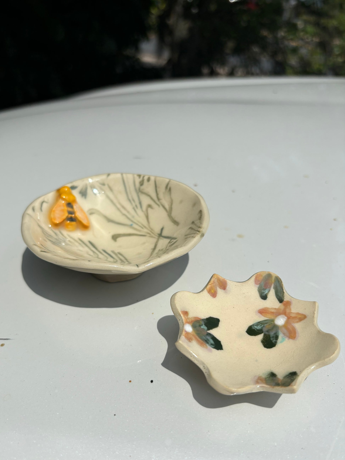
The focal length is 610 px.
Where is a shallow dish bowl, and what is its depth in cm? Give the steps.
Pixel: (119, 225)
Endpoints: (23, 236), (208, 214)
Apparent span = √((208 - 23)² + (236 - 214)²) = 186 px
Actual span ≈ 11.2 cm
Depth = focal length × actual span / apparent span = 610 × 11.2 / 186 = 36.7 cm
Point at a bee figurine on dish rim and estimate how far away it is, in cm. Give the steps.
Pixel: (68, 210)
Endpoints: (58, 190), (76, 227)
Apparent span = √((76 - 58)² + (227 - 190)²) = 41 px
Actual span ≈ 2.5 cm
Depth = focal length × actual span / apparent span = 610 × 2.5 / 41 = 37.2 cm
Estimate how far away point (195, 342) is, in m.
0.294
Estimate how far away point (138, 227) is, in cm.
37.6
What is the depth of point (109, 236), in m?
0.374
